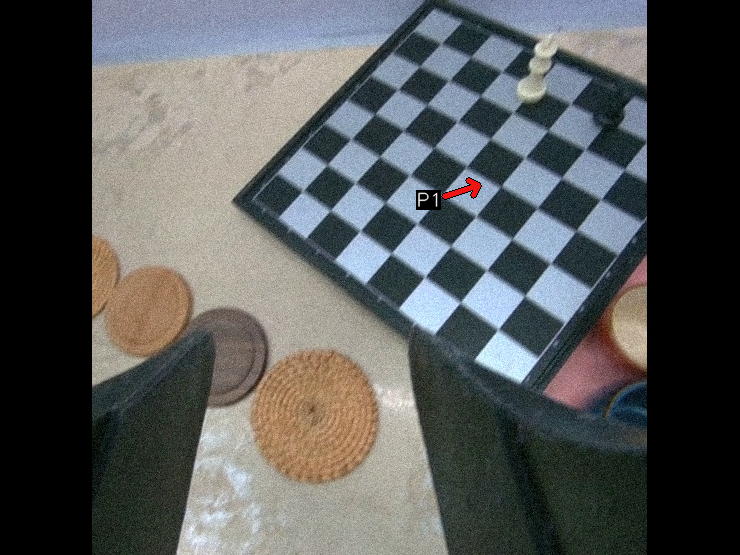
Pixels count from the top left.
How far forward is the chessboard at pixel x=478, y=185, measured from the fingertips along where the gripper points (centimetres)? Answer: Around 24.2 cm to go.
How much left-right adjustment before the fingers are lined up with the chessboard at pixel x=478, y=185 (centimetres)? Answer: Looks like 14.8 cm right.
